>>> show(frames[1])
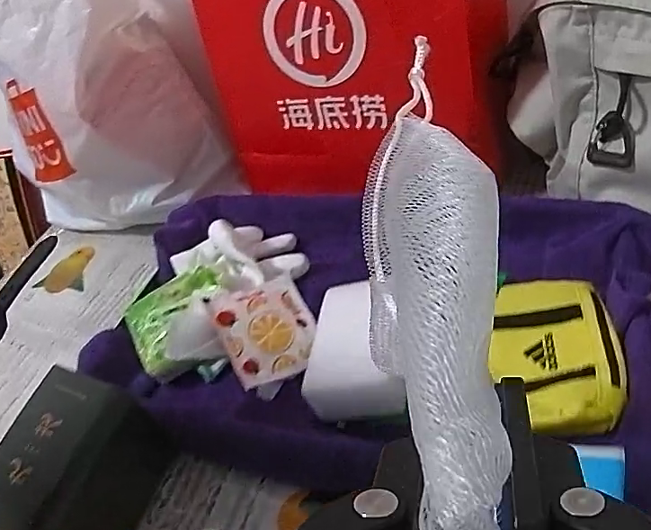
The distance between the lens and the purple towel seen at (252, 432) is 27 cm.
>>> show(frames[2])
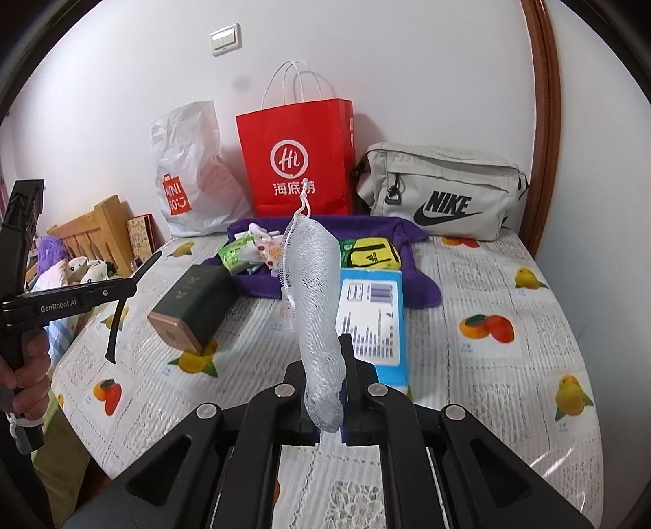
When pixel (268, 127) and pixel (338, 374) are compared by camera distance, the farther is pixel (268, 127).
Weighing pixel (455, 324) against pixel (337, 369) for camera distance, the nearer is pixel (337, 369).
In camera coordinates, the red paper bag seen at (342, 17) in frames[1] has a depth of 36 cm.
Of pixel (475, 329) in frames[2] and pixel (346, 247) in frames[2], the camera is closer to pixel (475, 329) in frames[2].
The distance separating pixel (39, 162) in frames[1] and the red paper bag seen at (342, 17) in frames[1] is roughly 32 cm.
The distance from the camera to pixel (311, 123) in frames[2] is 42 cm.
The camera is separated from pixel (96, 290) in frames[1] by 48 cm.
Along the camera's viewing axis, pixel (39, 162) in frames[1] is 48 cm out.
